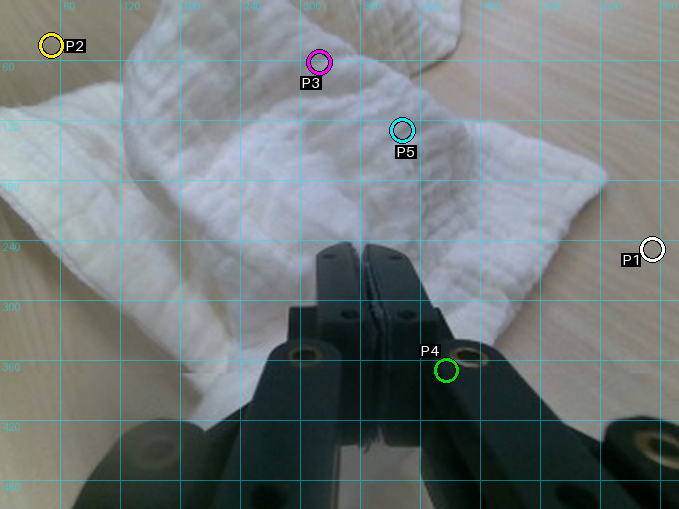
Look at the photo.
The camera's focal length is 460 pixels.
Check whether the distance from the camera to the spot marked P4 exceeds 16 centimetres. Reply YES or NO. NO
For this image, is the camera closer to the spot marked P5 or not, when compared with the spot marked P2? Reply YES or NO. YES
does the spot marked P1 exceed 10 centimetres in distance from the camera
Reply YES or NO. YES
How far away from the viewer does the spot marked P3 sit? 14.0 centimetres
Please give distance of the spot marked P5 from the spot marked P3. 3.3 centimetres
